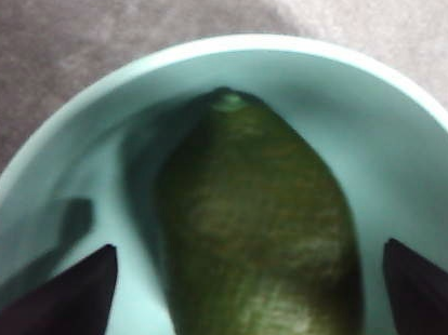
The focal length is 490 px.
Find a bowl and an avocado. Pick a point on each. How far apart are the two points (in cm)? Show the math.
Bowl: pixel (407, 171), depth ~ 13.2 cm
Avocado: pixel (261, 246), depth ~ 10.5 cm
Gap in the image plane ~ 4.2 cm
Depth gap = 13.2 - 10.5 = 2.7 cm
Total distance = sqrt(gap in the image plane**2 + depth gap**2) = sqrt(4.2**2 + 2.7**2) = 5.0 cm
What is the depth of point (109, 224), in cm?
14.6
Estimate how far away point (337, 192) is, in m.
0.119
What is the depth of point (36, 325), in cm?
8.5
